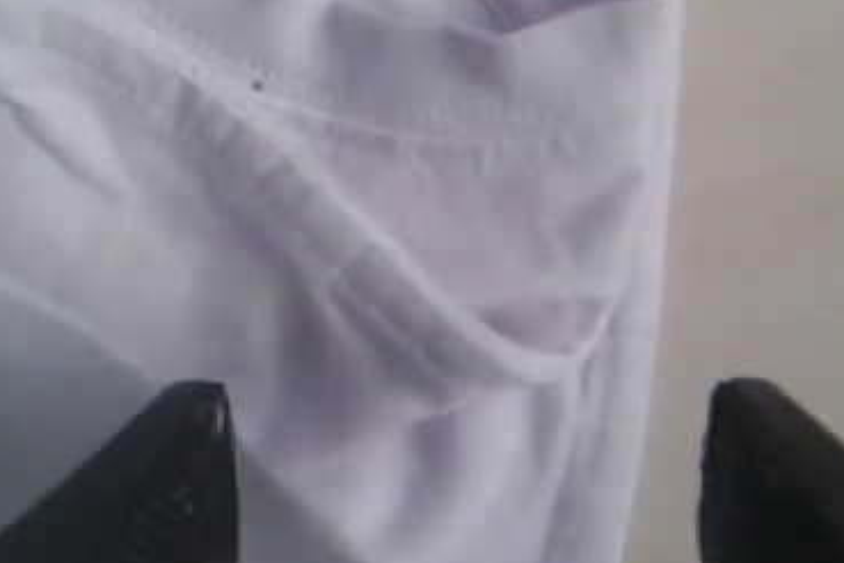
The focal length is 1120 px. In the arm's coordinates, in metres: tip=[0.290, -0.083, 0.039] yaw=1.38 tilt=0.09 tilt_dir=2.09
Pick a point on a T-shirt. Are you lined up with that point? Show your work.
T-shirt: pixel (305, 147)
Spot straight below the gripper: (449, 292)
Gap right in the image ≈ -0.020 m
Gap up in the image ≈ 0.020 m
Image right, in the arm's axes = (cos(yaw), sin(yaw)) = (cos(1.38), sin(1.38)) = (0.190, 0.982)
Image up, in the arm's axes = (-sin(yaw), cos(yaw)) = (-0.982, 0.190)
Move = gap right × image right + gap up × image up = -0.020 × (0.190, 0.982) + 0.020 × (-0.982, 0.190) = (-0.023, -0.016) m
Goal = tip + move = (0.290, -0.083) + (-0.023, -0.016) = (0.267, -0.099) m
Length of the move = √((-0.023)² + (-0.016)²) = 0.028 m
Lined up (within 0.02 m)? 0.028 ≥ 0.02, so no
